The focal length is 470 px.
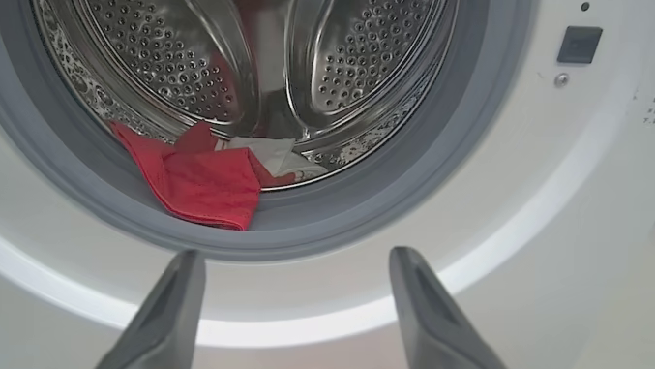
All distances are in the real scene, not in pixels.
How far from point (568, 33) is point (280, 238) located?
0.691ft

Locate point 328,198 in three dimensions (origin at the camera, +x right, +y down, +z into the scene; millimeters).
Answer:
(1, 10, 324)

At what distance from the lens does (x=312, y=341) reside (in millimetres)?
371

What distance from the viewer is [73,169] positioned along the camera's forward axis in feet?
0.93

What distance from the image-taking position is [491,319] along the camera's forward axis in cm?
37.3

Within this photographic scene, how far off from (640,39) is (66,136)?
32.4 centimetres

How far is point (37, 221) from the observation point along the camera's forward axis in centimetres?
29.8

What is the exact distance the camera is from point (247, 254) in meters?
0.33

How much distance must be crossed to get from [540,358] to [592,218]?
0.15 m

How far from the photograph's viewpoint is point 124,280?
32.6 centimetres

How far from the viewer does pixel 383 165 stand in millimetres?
312

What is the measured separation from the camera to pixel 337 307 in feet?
1.16

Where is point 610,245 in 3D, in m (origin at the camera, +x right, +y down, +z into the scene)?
(0.196, 0.043, 0.339)

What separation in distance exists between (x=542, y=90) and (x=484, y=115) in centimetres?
3.4

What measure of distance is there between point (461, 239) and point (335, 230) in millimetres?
85

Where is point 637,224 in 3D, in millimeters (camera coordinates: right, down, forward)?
(208, 27, 331)

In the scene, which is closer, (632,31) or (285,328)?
(632,31)

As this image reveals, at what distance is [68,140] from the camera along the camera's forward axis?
0.28 meters

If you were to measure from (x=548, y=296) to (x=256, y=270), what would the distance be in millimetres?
219
